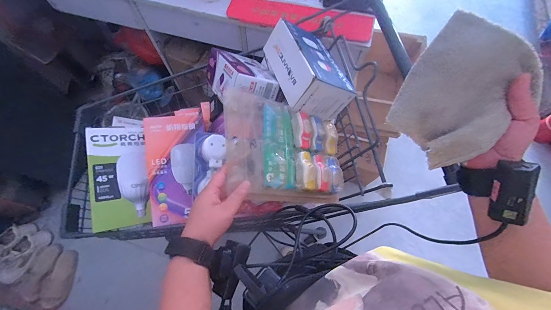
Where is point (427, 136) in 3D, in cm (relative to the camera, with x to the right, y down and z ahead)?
(18.9, -2.3, 31.0)

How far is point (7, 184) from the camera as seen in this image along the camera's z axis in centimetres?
119.4

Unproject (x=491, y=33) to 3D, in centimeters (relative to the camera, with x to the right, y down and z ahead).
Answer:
(23.8, -13.3, 27.4)

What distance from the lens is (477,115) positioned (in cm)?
29.0

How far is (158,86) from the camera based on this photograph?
122.2 centimetres

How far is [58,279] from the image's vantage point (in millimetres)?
1198

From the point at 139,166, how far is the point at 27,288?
3.746 feet

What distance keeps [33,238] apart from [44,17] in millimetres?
1120

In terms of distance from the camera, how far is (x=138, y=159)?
60.0cm

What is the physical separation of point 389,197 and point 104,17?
1142 mm

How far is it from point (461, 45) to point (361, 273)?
28.4 cm

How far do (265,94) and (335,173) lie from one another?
228 millimetres

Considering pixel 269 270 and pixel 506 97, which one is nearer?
pixel 506 97

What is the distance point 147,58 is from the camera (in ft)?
3.946

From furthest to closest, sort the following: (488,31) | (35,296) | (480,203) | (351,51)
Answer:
(35,296) → (351,51) → (480,203) → (488,31)

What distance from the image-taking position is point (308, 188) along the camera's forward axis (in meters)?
0.463

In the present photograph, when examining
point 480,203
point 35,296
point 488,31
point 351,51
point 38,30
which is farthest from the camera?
point 38,30

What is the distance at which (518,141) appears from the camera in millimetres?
294

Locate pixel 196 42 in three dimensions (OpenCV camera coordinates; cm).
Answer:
(-30.1, -42.6, 94.7)

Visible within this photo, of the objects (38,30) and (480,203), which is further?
(38,30)

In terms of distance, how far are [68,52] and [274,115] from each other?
1.566 metres

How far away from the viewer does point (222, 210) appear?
338mm
